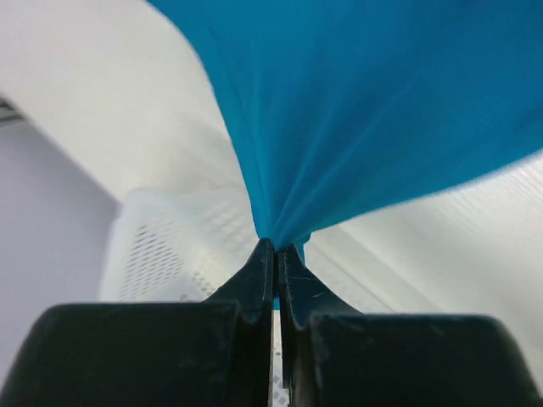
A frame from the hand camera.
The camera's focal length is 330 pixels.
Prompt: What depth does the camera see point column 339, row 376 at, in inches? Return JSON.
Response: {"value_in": 1.2}

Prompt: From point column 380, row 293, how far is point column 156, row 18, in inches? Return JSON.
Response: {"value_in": 12.4}

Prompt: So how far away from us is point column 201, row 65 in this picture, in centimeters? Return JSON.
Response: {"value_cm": 28.4}

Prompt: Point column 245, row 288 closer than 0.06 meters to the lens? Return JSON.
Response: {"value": false}

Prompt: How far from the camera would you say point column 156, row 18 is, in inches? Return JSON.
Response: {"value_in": 11.2}

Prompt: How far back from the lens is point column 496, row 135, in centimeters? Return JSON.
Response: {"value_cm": 20.4}

